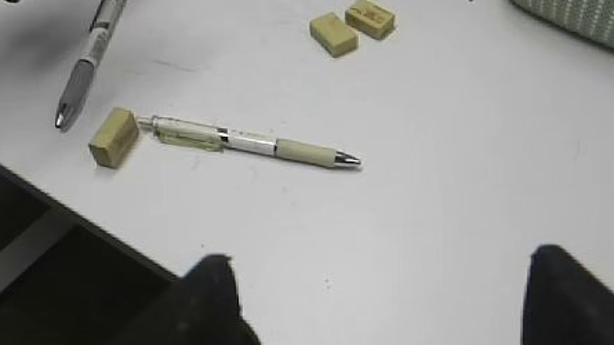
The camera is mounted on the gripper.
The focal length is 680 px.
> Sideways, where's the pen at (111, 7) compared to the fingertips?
19.2 cm to the left
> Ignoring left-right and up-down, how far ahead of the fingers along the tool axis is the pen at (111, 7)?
40.2 cm
